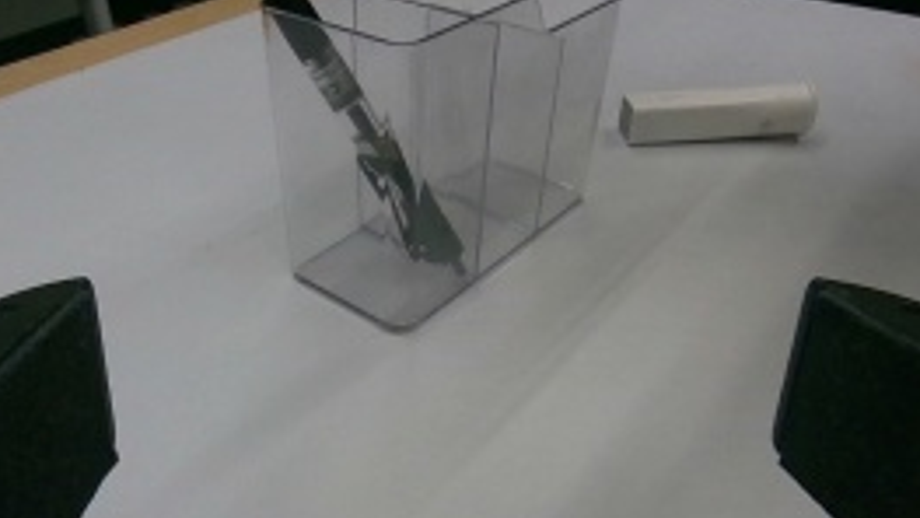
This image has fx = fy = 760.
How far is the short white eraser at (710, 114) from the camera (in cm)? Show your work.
Physical size ~ 9.3 cm
Opposite edges: (620, 120), (815, 108)
Apparent size = sqrt((815 - 620)**2 + (120 - 108)**2) = 195 px
Depth = focal length * physical size / apparent size = 760 * 9.3 / 195 = 36.2 cm
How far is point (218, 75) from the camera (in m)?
0.45
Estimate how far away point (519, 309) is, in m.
0.28
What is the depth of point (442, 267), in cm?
26.9
